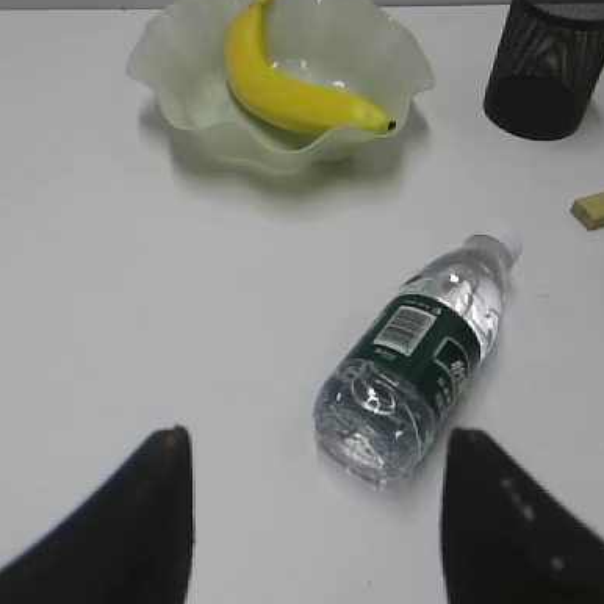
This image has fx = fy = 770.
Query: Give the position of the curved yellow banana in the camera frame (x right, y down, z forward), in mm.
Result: [-4, -117, 532]
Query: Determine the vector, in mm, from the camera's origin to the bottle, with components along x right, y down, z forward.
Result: [39, 61, 356]
